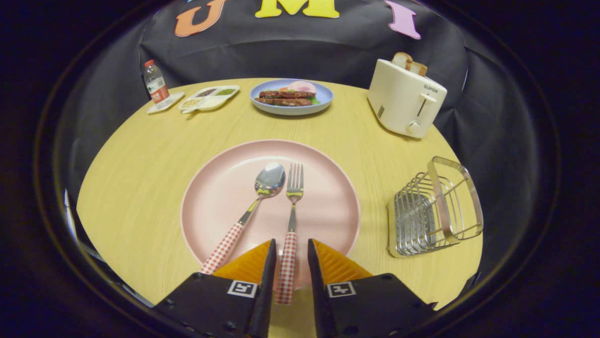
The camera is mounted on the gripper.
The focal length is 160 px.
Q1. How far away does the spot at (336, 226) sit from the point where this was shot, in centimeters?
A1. 16.2 centimeters.

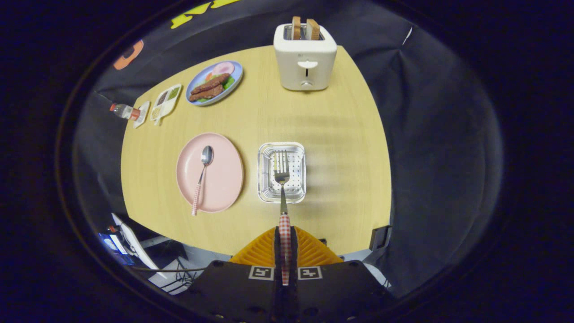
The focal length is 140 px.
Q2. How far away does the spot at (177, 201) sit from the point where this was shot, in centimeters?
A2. 31.6 centimeters.

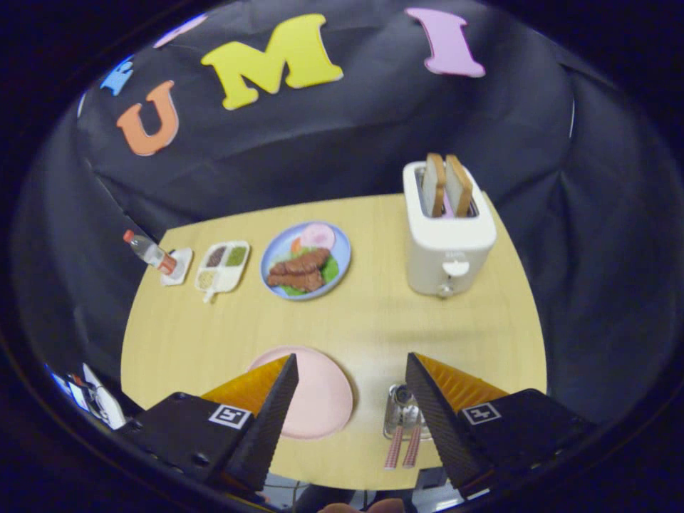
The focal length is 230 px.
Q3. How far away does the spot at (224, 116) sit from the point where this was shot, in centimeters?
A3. 45.7 centimeters.

